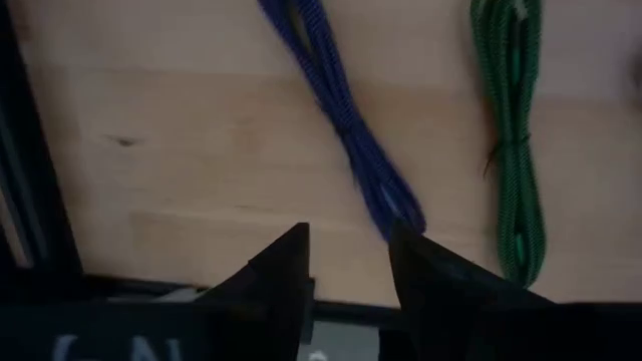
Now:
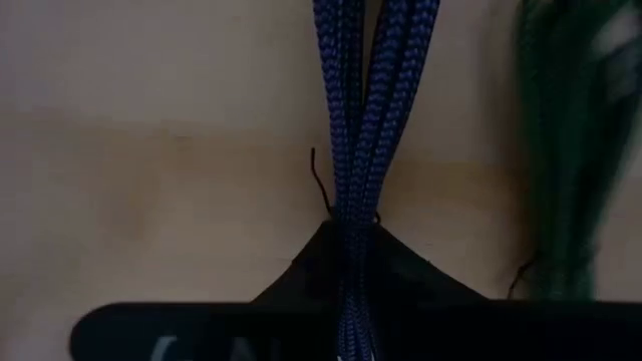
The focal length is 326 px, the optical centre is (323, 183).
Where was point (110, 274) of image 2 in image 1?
[230, 179]
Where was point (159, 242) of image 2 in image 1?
[267, 151]
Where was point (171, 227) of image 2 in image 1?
[275, 140]
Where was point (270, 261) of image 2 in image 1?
[339, 160]
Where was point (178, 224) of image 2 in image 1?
[280, 137]
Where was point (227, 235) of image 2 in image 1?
[312, 143]
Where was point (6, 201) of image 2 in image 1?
[169, 129]
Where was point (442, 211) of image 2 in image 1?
[448, 112]
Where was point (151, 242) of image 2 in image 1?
[261, 152]
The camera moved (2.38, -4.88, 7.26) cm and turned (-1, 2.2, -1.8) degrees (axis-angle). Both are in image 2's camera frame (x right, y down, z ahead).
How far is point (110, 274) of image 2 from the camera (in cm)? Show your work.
Match in image 1: (230, 179)
Lens distortion: small
Corrected for the turn = (230, 179) rotated by (1, -2.2, 1.8) degrees = (217, 170)
Parallax in x = 217 − 110 = 107 px
Pixels from centre = 217 − 323 = -106 px
Depth = (focal length × move right − pixels from centre × move ahead) ÷ parallax = (326 × 2.38 − (-106) × 7.26) ÷ 107 = (775.88 − (-769.56)) ÷ 107 = 1545.44 ÷ 107 = 14.4 cm
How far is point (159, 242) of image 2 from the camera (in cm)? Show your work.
Match in image 1: (267, 151)
Lens distortion: small
Corrected for the turn = (267, 151) rotated by (1, -2.2, 1.8) degrees = (255, 143)
Parallax in y = 143 − 242 = -99 px
Pixels from centre = 143 − 183 = -40 px
Depth = (focal length × move down − pixels from centre × move ahead) ÷ parallax = (326 × (-4.88) − (-40) × 7.26) ÷ (-99) = (-1590.88 − (-290.4)) ÷ (-99) = -1300.48 ÷ (-99) = 13.1 cm
